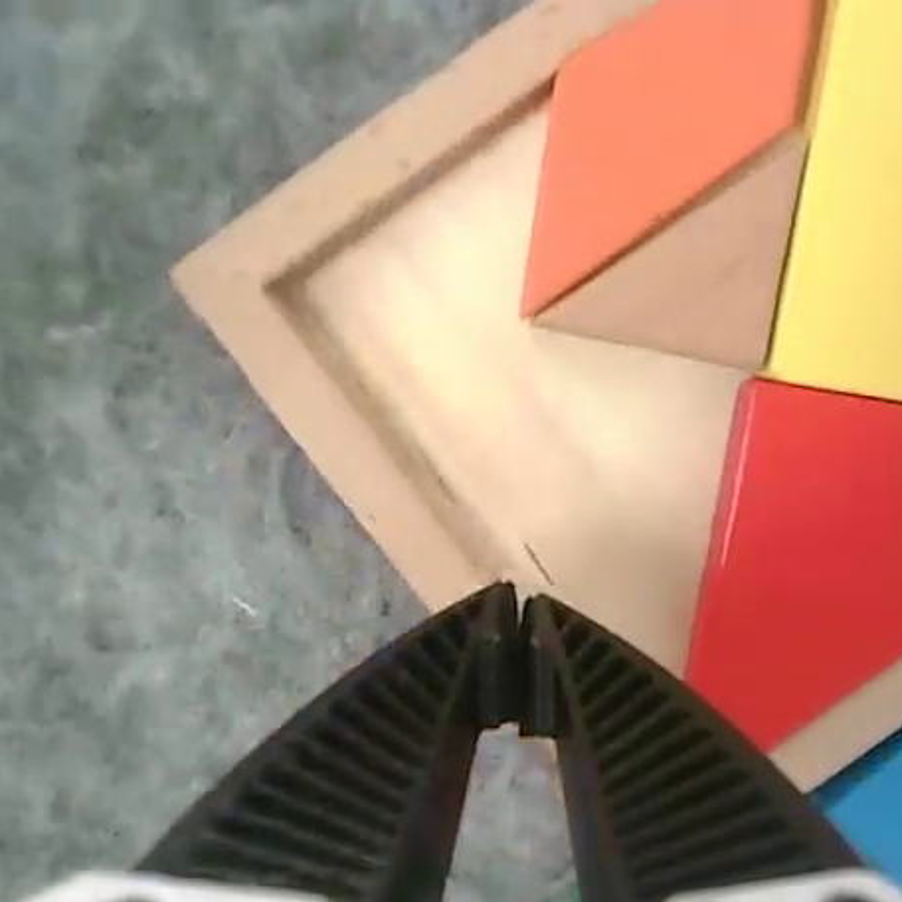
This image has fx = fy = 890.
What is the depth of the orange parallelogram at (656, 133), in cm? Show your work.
True size ≈ 2.7 cm
Opposite edges: (590, 44), (701, 193)
Apparent size = √((701 − 590)² + (193 − 44)²) = 186 px
Depth = focal length × true size / apparent size = 890 × 2.7 / 186 = 12.9 cm
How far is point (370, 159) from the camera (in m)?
0.134
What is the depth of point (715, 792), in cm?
9.1
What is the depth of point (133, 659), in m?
0.144
